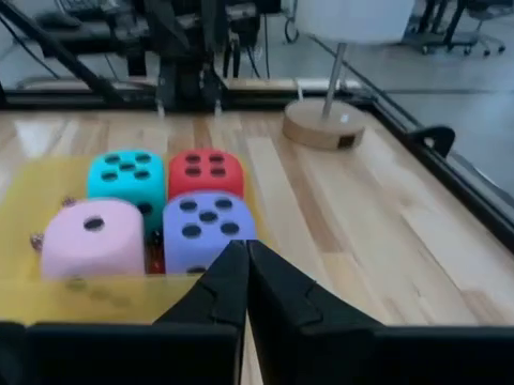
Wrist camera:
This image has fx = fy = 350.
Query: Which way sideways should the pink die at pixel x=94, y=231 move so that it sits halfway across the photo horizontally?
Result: right
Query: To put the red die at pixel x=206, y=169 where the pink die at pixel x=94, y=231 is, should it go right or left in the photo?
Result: left
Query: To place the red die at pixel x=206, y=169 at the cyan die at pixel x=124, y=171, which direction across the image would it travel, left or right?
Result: left
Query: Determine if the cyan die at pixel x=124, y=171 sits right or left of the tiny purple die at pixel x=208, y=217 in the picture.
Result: left
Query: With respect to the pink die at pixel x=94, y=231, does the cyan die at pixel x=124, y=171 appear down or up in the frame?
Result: up
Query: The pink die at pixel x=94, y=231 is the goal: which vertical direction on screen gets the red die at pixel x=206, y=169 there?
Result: down
